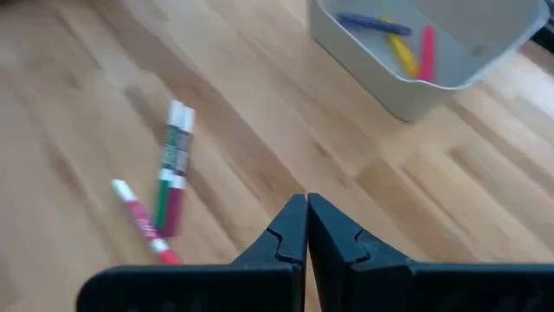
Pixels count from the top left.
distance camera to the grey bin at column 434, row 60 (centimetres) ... 32
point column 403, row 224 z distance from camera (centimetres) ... 27
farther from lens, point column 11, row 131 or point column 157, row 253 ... point column 11, row 131
